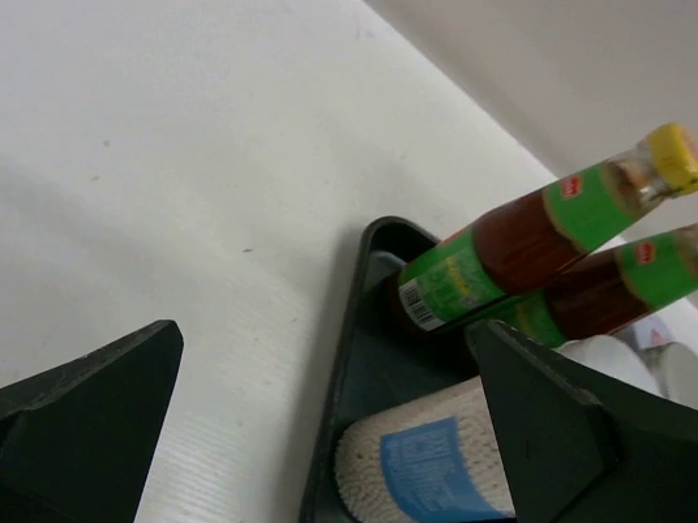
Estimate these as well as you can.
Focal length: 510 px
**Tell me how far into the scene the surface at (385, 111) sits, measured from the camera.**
about 17.7in

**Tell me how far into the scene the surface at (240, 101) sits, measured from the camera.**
about 13.7in

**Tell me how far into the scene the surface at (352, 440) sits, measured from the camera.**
about 10.3in

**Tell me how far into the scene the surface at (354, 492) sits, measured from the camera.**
about 9.9in

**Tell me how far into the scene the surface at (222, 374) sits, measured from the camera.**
about 10.0in

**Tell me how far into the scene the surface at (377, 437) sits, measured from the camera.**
about 9.6in

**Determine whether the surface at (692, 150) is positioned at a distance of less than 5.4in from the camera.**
no

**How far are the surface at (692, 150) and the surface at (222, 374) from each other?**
about 9.5in

